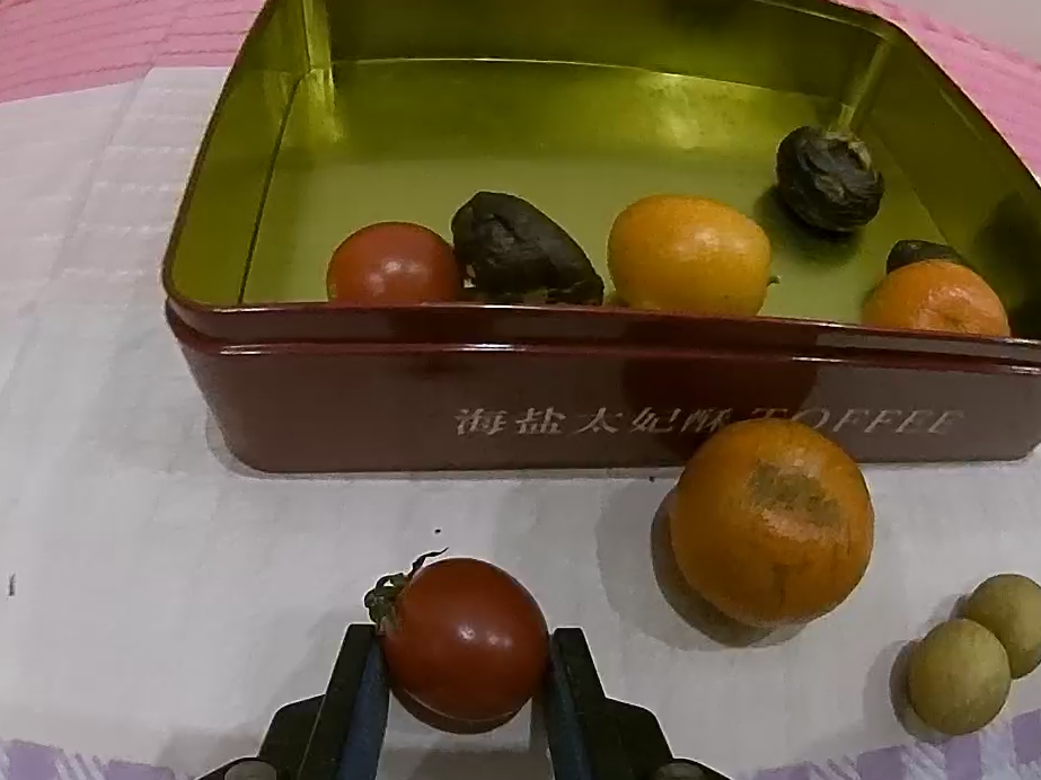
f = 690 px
**Trimming one side off the image so that the part of the dark red tin at (684, 406) is cut out, which side goes, the left or right?**
Right

**To blur out the part of the dark red tin at (684, 406) for privacy, which half of the image should I blur, left or right?**
Right

